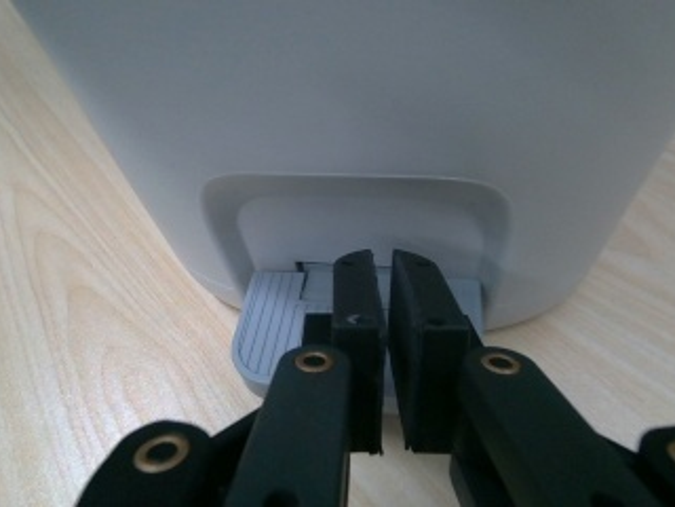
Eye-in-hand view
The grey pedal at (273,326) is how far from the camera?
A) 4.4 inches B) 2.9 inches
A
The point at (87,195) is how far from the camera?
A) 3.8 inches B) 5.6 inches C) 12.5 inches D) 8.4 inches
D
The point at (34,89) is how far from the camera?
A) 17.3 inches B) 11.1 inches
B
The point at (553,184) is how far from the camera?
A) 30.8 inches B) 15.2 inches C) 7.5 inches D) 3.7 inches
D
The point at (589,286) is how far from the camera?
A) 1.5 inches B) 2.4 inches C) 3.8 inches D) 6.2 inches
D
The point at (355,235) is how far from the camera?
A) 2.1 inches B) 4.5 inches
B
